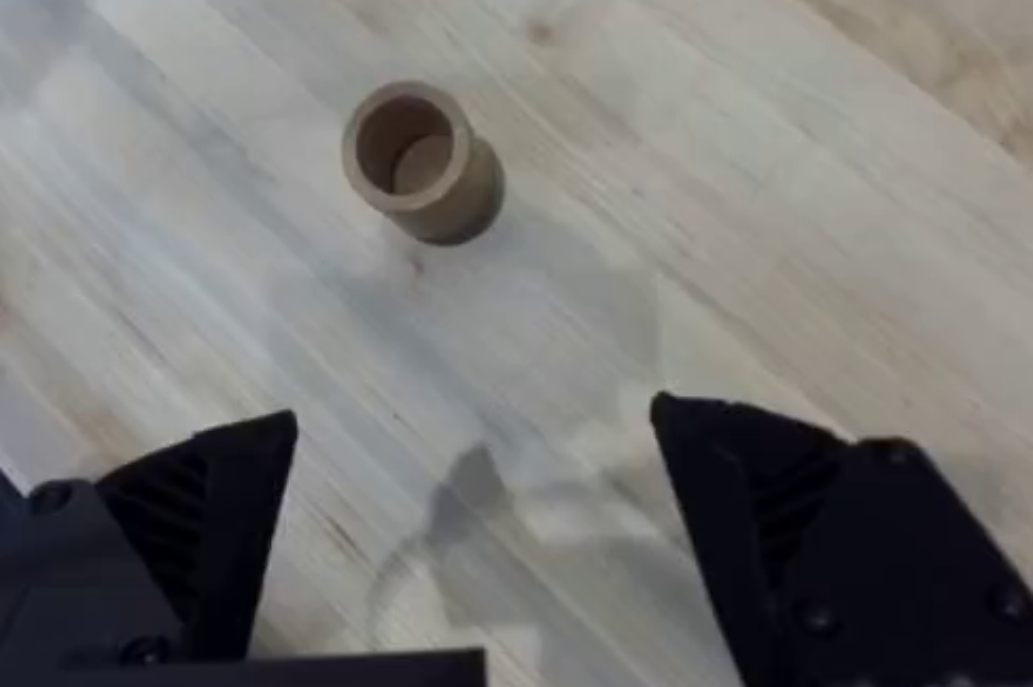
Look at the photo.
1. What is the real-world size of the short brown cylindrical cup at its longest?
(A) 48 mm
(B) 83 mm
B
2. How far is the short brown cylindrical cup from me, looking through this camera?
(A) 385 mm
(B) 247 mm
A
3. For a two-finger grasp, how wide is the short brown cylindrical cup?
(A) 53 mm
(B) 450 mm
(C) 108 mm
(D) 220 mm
A
